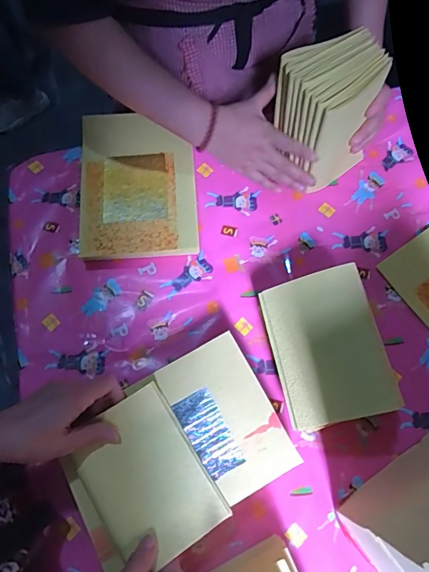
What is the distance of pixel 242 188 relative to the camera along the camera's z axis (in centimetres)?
62.7

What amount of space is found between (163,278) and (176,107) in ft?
0.730

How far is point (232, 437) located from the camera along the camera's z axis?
0.463 m

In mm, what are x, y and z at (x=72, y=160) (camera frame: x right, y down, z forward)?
(-217, -191, 647)

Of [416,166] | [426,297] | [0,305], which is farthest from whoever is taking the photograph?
[0,305]

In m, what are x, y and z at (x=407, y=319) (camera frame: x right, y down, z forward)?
(0.257, 0.045, 0.566)

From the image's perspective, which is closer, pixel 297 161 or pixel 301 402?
pixel 301 402

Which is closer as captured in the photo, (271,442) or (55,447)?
(55,447)

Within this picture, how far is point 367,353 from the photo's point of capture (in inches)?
17.53

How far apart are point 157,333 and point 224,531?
245 millimetres

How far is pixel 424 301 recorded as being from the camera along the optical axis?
57.2cm

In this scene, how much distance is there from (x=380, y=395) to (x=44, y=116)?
158.6 centimetres

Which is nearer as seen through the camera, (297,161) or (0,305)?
(297,161)

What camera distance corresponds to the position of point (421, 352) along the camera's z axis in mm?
551

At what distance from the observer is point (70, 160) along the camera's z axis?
646 mm

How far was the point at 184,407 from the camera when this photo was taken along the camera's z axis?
47.4 centimetres

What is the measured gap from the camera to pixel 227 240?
60.7cm

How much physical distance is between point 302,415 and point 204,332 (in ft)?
0.549

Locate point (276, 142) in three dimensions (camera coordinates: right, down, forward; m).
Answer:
(0.080, -0.184, 0.543)

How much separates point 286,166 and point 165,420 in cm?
35.1

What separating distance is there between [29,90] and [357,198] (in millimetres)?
1395

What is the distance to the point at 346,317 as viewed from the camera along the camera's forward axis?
46.4 cm

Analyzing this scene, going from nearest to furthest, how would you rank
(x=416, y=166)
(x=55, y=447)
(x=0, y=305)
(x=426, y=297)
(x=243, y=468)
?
(x=55, y=447), (x=243, y=468), (x=426, y=297), (x=416, y=166), (x=0, y=305)
